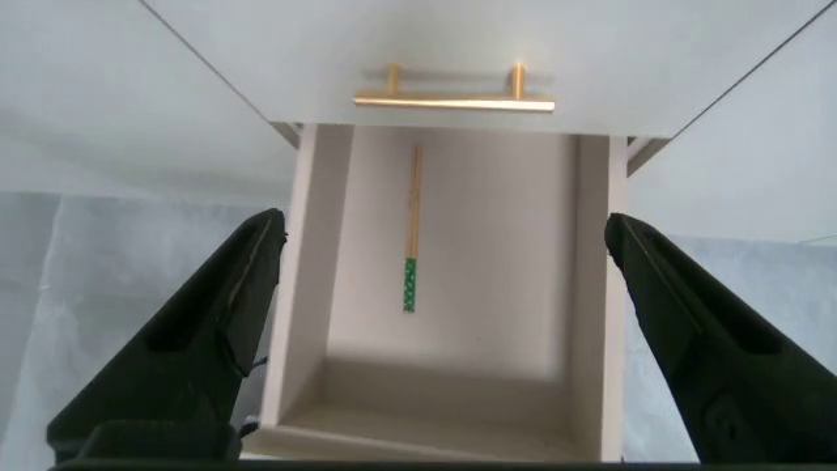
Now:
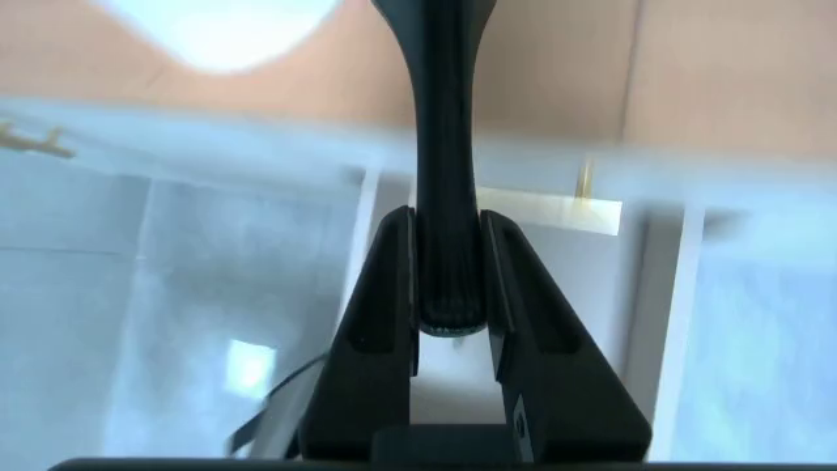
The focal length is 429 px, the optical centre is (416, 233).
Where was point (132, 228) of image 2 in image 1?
[34, 253]
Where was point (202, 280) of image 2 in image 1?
[120, 306]
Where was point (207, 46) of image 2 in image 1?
out of view
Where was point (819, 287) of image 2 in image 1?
[731, 253]
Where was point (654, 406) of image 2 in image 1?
[607, 332]
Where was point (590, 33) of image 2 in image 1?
out of view
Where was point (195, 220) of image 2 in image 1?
[112, 240]
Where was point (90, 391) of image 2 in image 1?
out of view
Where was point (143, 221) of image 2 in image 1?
[48, 246]
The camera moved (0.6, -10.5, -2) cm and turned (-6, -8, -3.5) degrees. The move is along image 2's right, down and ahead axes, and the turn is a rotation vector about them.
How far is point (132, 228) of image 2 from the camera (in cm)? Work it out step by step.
In image 1: (34, 253)
Lens distortion: small
Corrected for the turn = (34, 253) rotated by (6, 8, 3.5) degrees = (130, 189)
Shift in y = 189 - 228 = -39 px
Pixels from centre = 189 - 233 = -44 px
Depth = (focal length × move down - pixels from centre × move ahead) / shift = (429 × (-10.5) - (-44) × (-2)) / (-39) = (-4504.5 - 88) / (-39) = -4592.5 / (-39) = 117.8 cm
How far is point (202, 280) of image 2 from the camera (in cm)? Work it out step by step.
In image 1: (120, 306)
Lens distortion: small
Corrected for the turn = (120, 306) rotated by (6, 8, 3.5) degrees = (201, 242)
Shift in y = 242 - 280 = -38 px
Pixels from centre = 242 - 233 = 9 px
Depth = (focal length × move down - pixels from centre × move ahead) / shift = (429 × (-10.5) - 9 × (-2)) / (-38) = (-4504.5 - (-18)) / (-38) = -4486.5 / (-38) = 118.1 cm
